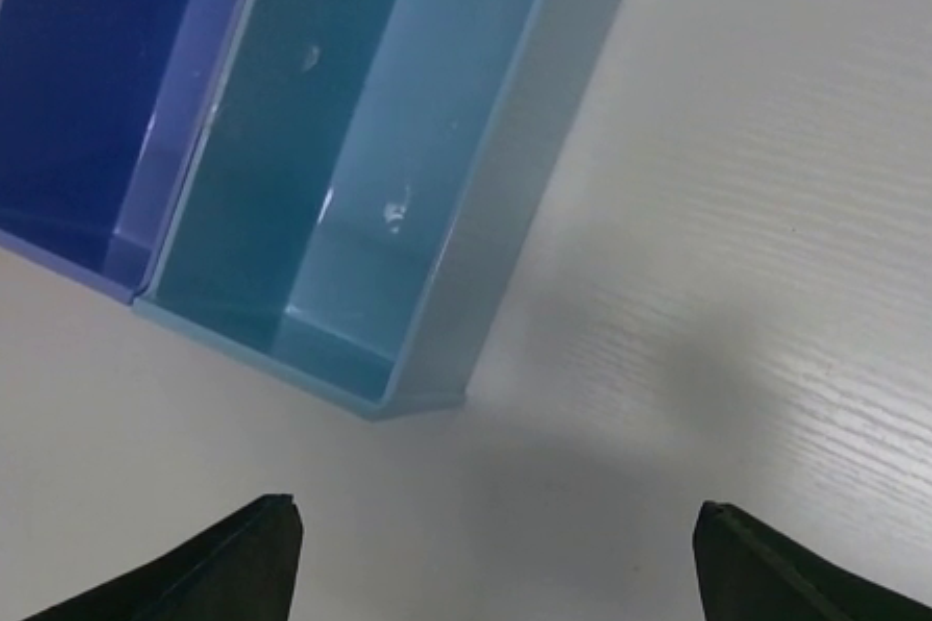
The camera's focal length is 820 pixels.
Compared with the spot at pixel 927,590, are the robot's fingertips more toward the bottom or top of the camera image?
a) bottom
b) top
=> b) top
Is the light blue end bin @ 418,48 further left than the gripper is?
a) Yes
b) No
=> a) Yes
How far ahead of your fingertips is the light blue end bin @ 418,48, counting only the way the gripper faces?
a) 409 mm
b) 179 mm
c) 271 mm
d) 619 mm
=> b) 179 mm
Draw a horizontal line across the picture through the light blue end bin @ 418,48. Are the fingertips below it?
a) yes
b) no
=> a) yes
